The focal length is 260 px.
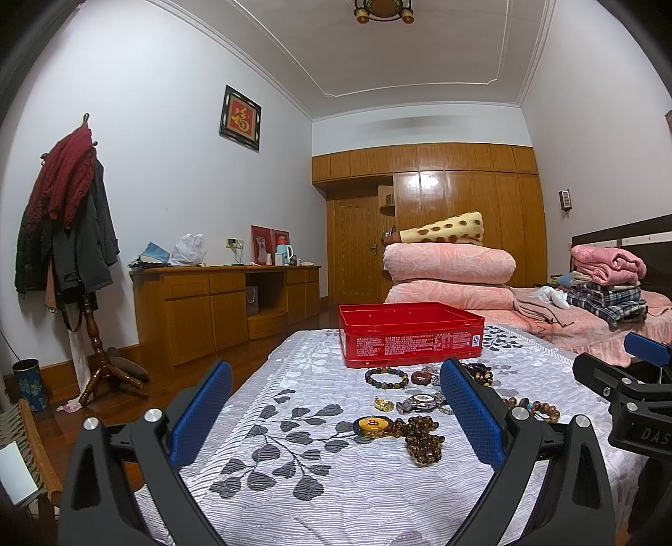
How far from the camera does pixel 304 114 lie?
11.695 feet

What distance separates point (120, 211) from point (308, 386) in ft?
6.07

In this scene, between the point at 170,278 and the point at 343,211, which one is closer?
the point at 170,278

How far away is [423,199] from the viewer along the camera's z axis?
336.3 cm

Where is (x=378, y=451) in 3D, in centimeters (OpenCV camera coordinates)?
(3.6, 14.0, 18.5)

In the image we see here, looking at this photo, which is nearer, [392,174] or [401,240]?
[401,240]

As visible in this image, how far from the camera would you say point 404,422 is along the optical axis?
0.22m

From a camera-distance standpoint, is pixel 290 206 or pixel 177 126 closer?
pixel 177 126

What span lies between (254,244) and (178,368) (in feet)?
5.54

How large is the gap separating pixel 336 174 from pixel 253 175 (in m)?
1.59

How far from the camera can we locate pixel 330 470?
0.534 feet

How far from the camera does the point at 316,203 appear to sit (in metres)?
4.11

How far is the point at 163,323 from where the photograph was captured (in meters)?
1.30

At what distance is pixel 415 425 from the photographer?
0.682 feet

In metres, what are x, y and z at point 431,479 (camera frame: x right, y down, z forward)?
(0.071, 0.143, 0.142)

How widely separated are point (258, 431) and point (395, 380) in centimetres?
20.0

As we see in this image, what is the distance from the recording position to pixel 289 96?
3060 millimetres

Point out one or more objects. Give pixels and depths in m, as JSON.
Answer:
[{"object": "wristwatch", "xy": [420, 403], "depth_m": 0.247}, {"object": "gold-faced pendant", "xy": [372, 425], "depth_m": 0.217}]
